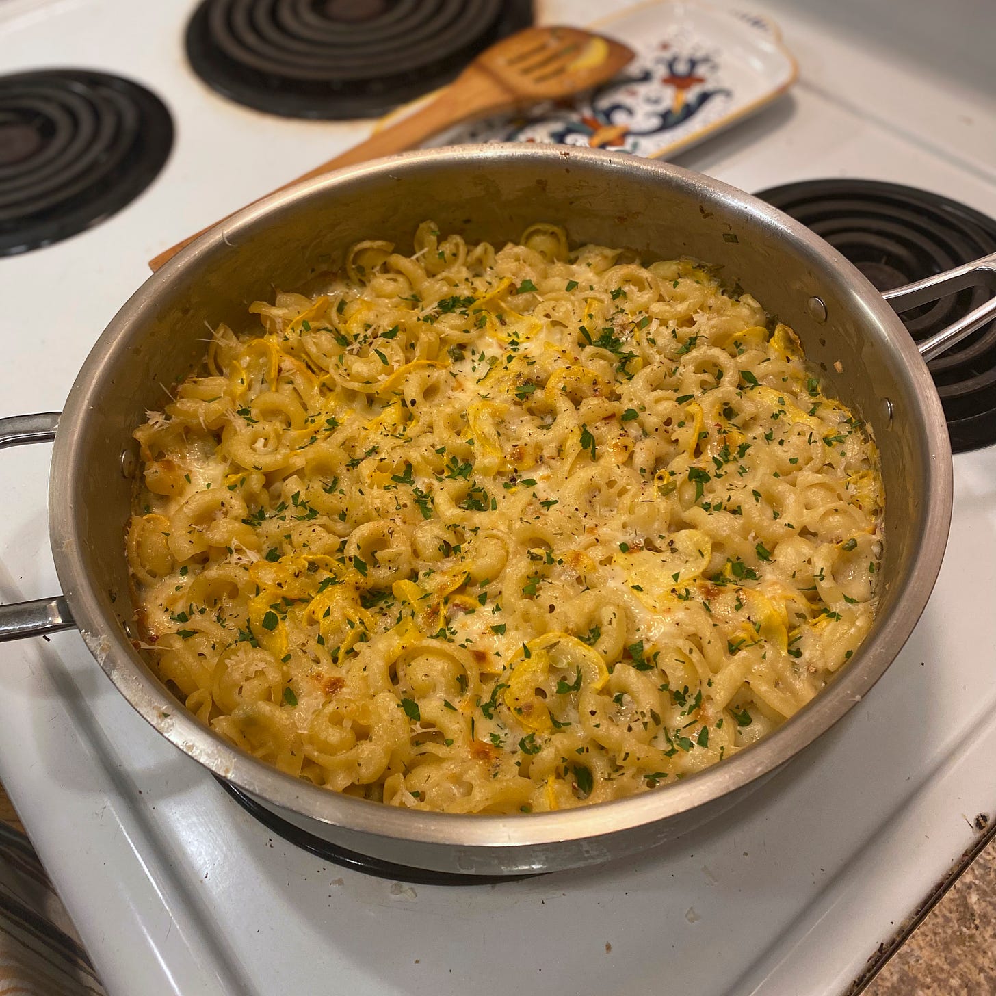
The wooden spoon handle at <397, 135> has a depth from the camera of 59.6 centimeters.
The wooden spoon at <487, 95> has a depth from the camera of 61.2 centimeters.
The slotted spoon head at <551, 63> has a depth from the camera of 62.6 centimeters.
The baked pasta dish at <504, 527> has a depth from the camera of 47.1 centimeters.
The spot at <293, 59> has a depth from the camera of 66.0 centimeters.
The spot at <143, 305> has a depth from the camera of 48.0 centimeters.
